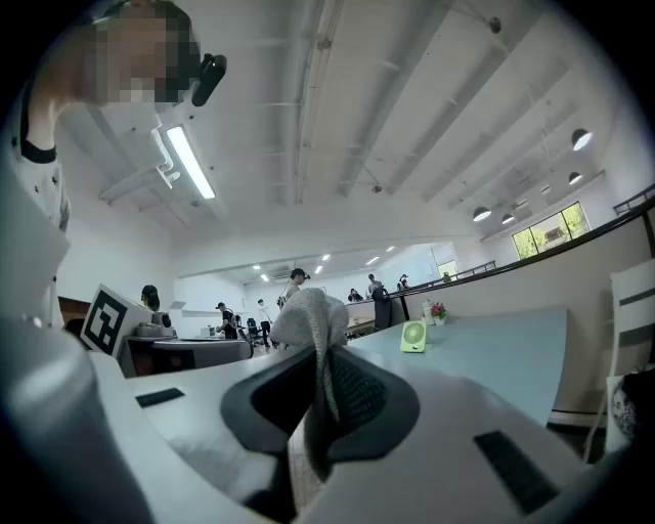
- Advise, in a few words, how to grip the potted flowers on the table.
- Gently, by the pot
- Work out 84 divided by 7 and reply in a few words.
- It is 12
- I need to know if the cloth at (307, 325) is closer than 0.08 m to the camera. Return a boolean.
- False
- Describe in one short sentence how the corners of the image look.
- The corners are dark because of the round fisheye view.
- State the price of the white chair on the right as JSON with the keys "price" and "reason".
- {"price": null, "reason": "The price can't be told from the photo."}
